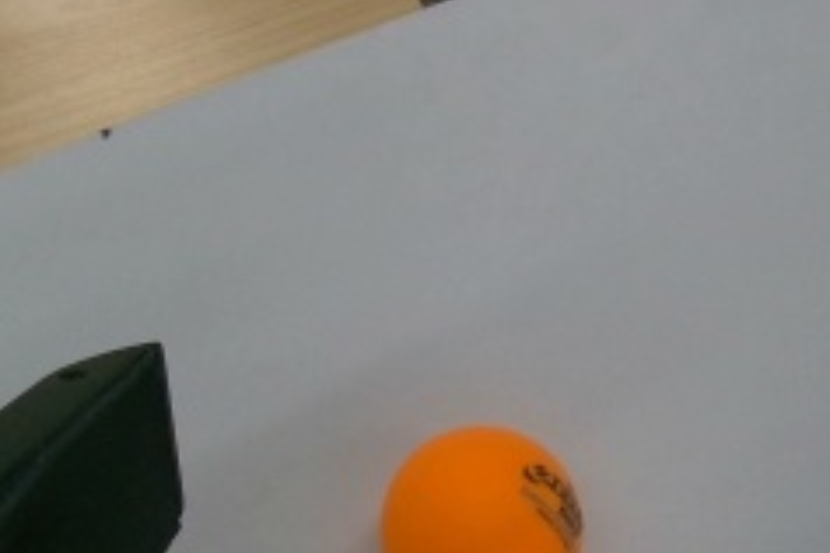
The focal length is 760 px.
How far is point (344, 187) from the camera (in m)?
0.21
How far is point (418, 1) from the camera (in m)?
0.28
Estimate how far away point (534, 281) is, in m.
0.20
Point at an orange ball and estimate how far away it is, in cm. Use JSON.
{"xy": [481, 526], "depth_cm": 13.6}
